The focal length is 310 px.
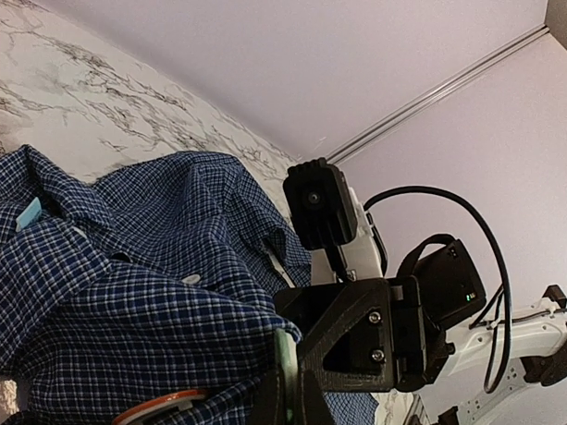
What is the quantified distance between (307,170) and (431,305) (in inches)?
5.74

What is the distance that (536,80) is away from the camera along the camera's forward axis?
657 millimetres

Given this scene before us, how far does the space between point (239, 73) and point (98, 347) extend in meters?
0.56

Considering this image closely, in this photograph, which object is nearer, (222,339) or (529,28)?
(222,339)

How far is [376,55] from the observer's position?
63.7 centimetres

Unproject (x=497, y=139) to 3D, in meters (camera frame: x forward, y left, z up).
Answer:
(0.708, -0.588, 0.205)

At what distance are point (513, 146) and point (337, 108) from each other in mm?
504

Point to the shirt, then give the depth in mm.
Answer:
(171, 307), 111 mm

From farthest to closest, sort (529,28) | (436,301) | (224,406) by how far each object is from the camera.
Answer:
(529,28), (436,301), (224,406)

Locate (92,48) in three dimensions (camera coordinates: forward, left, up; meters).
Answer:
(0.333, 0.261, 0.226)

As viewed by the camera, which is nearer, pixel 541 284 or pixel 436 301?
pixel 436 301

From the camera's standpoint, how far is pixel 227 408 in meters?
0.11

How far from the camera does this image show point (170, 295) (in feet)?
0.37

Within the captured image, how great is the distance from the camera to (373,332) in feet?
0.49

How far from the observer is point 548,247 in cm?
58.3

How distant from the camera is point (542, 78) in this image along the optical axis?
25.45 inches

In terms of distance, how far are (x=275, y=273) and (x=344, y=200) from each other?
0.27 meters

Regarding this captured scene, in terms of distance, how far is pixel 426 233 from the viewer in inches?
30.23
